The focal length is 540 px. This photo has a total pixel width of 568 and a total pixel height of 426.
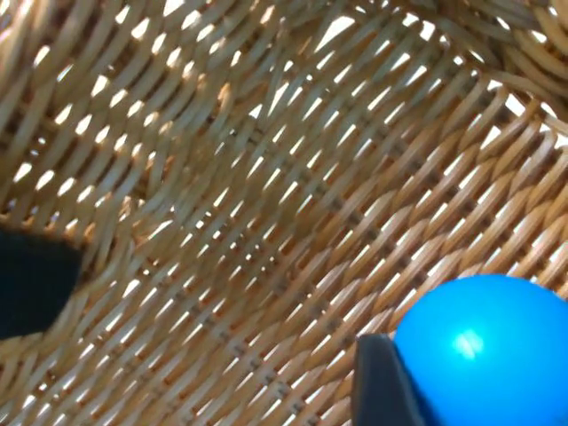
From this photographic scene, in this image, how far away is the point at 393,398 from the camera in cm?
8.8

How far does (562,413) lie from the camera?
0.320ft

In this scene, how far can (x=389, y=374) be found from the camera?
0.10 metres

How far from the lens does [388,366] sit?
99mm
